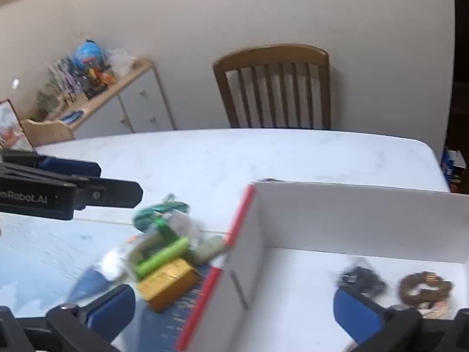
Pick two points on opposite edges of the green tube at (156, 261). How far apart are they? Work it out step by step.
True size ≈ 7.8 cm
Opposite edges: (136, 275), (189, 241)
Size in pixels = √((189 − 136)² + (275 − 241)²) = 63 px
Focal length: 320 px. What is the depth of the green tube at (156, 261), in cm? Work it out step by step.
Depth = focal length × true size / size in pixels = 320 × 7.8 / 63 = 39.6 cm
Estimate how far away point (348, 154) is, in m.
0.535
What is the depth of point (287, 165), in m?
0.542
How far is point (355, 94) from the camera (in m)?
1.014
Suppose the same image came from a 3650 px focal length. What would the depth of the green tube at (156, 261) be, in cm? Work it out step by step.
Depth = focal length × true size / size in pixels = 3650 × 7.8 / 63 = 451.9 cm
